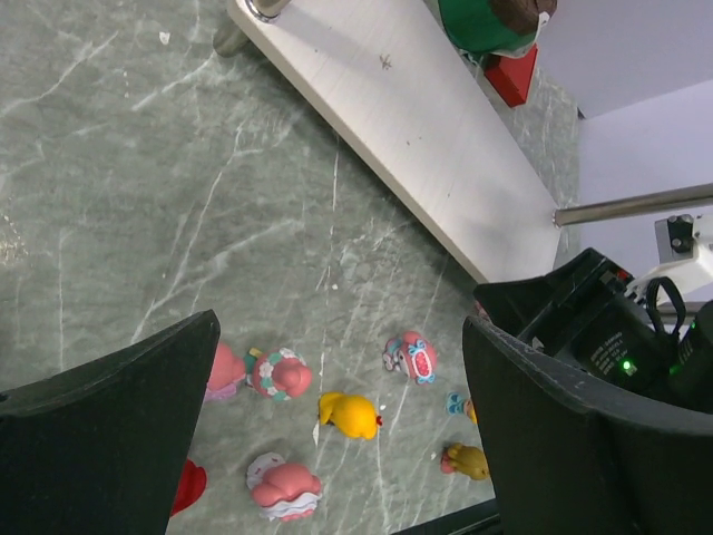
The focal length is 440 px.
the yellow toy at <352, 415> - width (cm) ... 3.3
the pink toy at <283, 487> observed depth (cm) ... 32.9
